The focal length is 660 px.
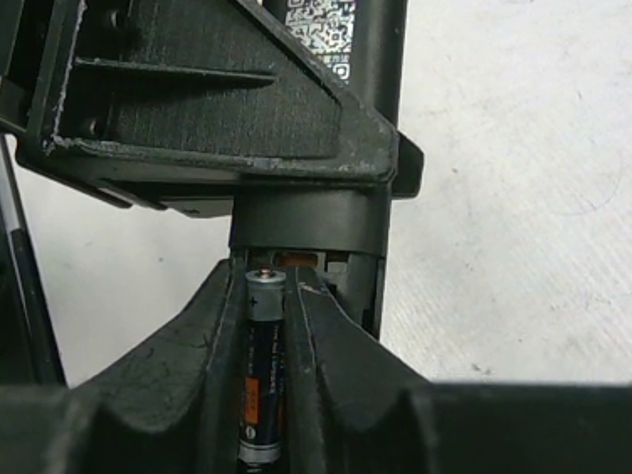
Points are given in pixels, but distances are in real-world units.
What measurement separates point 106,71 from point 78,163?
24 millimetres

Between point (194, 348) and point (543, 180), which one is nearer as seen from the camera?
point (194, 348)

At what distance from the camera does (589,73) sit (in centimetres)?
44.5

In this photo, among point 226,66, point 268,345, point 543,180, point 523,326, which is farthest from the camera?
point 543,180

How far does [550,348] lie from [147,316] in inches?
9.08

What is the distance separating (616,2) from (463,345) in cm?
28.0

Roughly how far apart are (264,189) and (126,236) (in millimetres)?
294

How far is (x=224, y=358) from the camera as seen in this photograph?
0.309 ft

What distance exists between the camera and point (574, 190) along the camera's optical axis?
0.405 meters

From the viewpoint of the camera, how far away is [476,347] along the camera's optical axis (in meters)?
0.369

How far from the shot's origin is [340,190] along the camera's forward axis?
0.153m

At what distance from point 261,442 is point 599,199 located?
324mm

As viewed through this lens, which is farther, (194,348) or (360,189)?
(360,189)

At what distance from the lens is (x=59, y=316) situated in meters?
0.408

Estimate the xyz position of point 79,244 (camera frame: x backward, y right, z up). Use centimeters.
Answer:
(-43.1, -15.7, -0.5)

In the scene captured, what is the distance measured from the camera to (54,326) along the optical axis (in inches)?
15.96

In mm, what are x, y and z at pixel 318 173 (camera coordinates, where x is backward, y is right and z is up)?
(-149, 0, 14)

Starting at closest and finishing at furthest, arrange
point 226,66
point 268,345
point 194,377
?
point 194,377, point 268,345, point 226,66

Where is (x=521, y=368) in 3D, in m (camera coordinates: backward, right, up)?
(-0.361, 0.108, -0.069)

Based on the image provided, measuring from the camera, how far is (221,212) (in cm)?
19.6

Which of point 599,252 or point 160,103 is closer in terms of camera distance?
point 160,103

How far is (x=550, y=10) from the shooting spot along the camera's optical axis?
47.4 cm

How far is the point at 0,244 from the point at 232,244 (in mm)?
325
